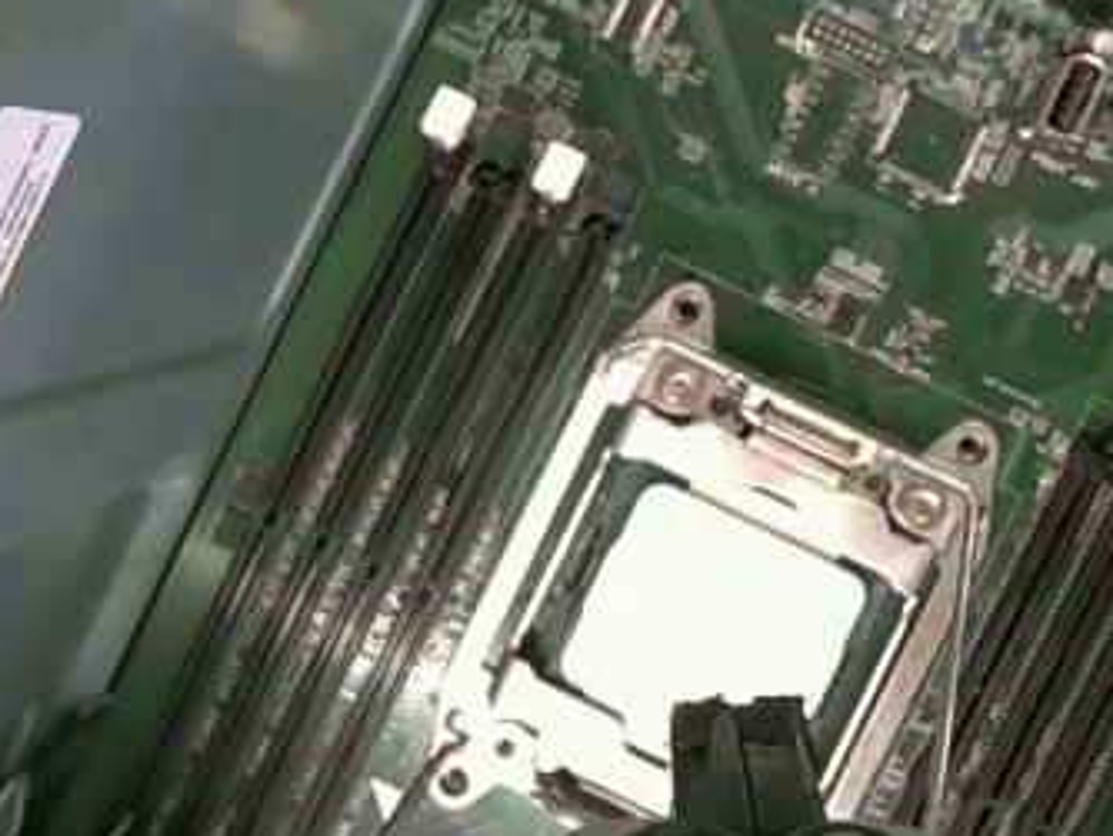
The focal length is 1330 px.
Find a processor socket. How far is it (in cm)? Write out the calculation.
Location: (724, 544)
Endpoints: (516, 519), (916, 712)
Size in the image = √((916 − 516)² + (712 − 519)²) = 444 px
Physical size ≈ 7.7 cm
Distance from the camera = focal length × physical size ÷ size in the image = 1330 × 7.7 ÷ 444 = 23.1 cm
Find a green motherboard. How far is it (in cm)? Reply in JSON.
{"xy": [984, 164], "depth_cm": 23.3}
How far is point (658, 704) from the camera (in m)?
0.226
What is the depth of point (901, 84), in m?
0.234
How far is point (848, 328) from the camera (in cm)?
23.3
